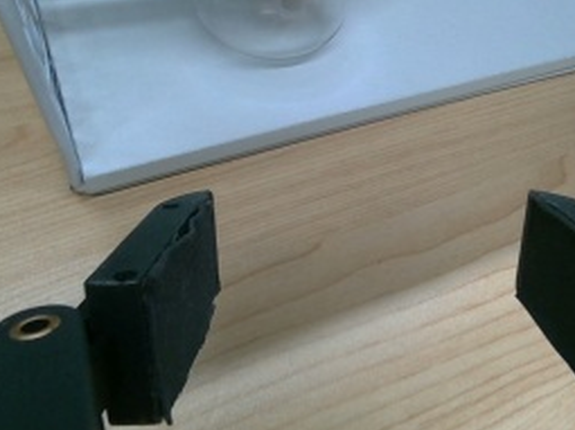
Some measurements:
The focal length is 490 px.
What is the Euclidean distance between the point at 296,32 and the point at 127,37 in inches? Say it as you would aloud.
Three inches

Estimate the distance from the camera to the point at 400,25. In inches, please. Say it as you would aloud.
Ten inches

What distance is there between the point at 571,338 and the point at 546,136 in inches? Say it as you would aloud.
Eight inches

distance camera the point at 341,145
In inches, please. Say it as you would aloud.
Nine inches

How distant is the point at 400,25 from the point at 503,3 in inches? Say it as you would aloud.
Three inches

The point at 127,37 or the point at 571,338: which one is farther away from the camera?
The point at 127,37

